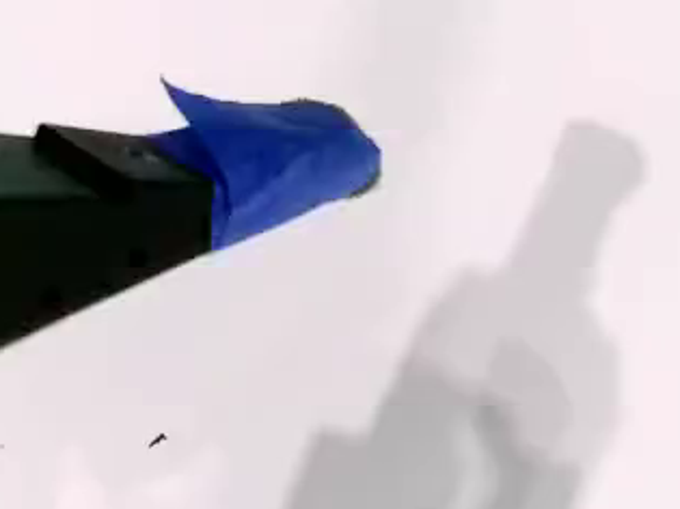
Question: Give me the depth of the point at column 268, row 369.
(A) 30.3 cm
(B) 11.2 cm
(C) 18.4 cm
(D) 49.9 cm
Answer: C

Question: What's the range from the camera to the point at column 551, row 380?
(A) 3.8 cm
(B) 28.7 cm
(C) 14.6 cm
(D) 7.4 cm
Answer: C

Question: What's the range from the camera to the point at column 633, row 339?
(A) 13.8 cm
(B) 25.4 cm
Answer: A

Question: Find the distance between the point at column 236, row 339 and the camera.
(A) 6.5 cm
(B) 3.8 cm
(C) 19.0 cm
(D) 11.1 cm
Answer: C

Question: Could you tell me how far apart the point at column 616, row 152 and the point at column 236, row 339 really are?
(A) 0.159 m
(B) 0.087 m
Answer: B

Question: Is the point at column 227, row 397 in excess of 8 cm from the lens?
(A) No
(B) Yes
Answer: B

